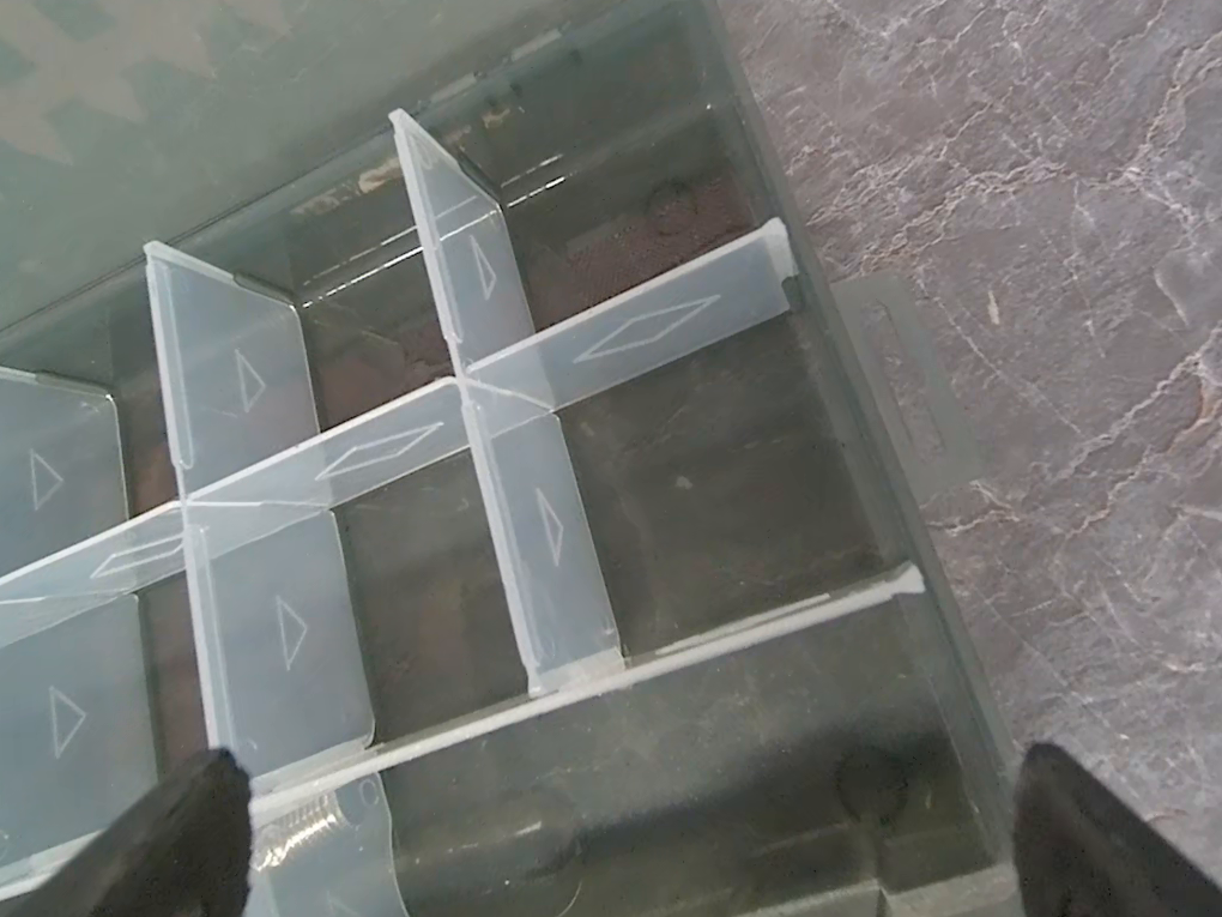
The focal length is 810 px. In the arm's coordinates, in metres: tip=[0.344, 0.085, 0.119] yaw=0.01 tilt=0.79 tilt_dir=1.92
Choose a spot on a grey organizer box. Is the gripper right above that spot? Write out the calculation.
Grey organizer box: at (518, 569)
Spot straight below the gripper: (763, 696)
Error right in the picture ≈ -0.038 m
Error up in the picture ≈ 0.026 m
Picture right, in the arm's axes = (cos(yaw), sin(yaw)) = (cos(0.01), sin(0.01)) = (1.000, 0.010)
Picture up, in the arm's axes = (-sin(yaw), cos(yaw)) = (-0.010, 1.000)
Move = error right * picture right + error up * picture up = -0.038 * (1.000, 0.010) + 0.026 * (-0.010, 1.000) = (-0.038, 0.026) m
New position = tip + move = (0.344, 0.085) + (-0.038, 0.026) = (0.306, 0.111) m
Distance to move = sqrt((-0.038)^2 + 0.026^2) = 0.046 m
Lined up (within 0.02 m)? 0.046 >= 0.02, so no
